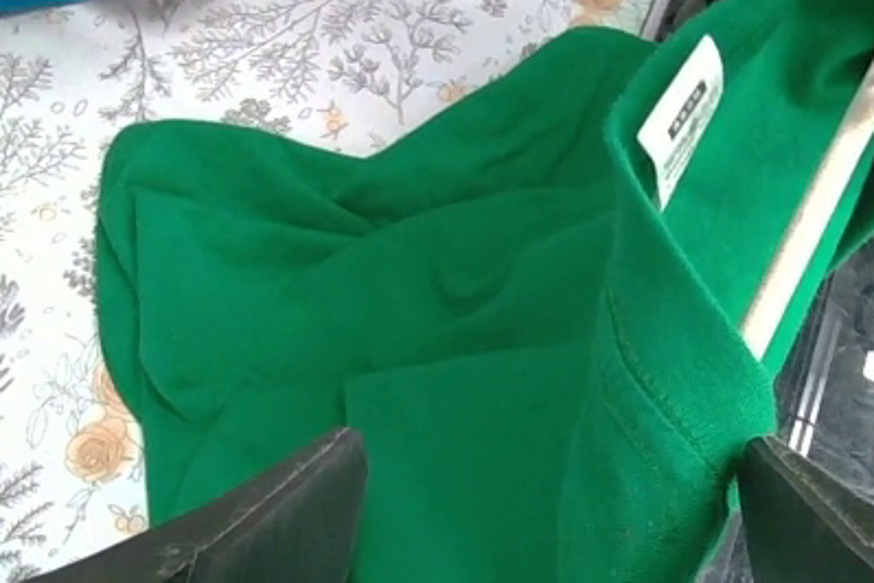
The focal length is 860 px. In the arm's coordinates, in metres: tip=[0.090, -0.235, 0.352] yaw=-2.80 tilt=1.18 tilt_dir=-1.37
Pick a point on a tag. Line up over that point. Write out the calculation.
Tag: pixel (671, 134)
Where the gripper would land: (353, 533)
Offset right in the image ≈ 0.032 m
Offset up in the image ≈ 0.069 m
Image right, in the arm's axes = (cos(yaw), sin(yaw)) = (cos(-2.80), sin(-2.80)) = (-0.942, -0.335)
Image up, in the arm's axes = (-sin(yaw), cos(yaw)) = (0.335, -0.942)
Move = offset right × image right + offset up × image up = 0.032 × (-0.942, -0.335) + 0.069 × (0.335, -0.942) = (-0.007, -0.076) m
Goal = tip + move = (0.090, -0.235) + (-0.007, -0.076) = (0.083, -0.311) m
Length of the move = √((-0.007)² + (-0.076)²) = 0.076 m
Lined up to begin with (within 0.02 m)? 0.076 ≥ 0.02, so no
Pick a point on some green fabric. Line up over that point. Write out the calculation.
Green fabric: pixel (476, 294)
Where the gripper would land: (353, 533)
Offset right in the image ≈ 0.054 m
Offset up in the image ≈ 0.128 m
Image right, in the arm's axes = (cos(yaw), sin(yaw)) = (cos(-2.80), sin(-2.80)) = (-0.942, -0.335)
Image up, in the arm's axes = (-sin(yaw), cos(yaw)) = (0.335, -0.942)
Move = offset right × image right + offset up × image up = 0.054 × (-0.942, -0.335) + 0.128 × (0.335, -0.942) = (-0.008, -0.139) m
Goal = tip + move = (0.090, -0.235) + (-0.008, -0.139) = (0.082, -0.374) m
Length of the move = √((-0.008)² + (-0.139)²) = 0.139 m
Lined up to begin with (within 0.02 m)? 0.139 ≥ 0.02, so no
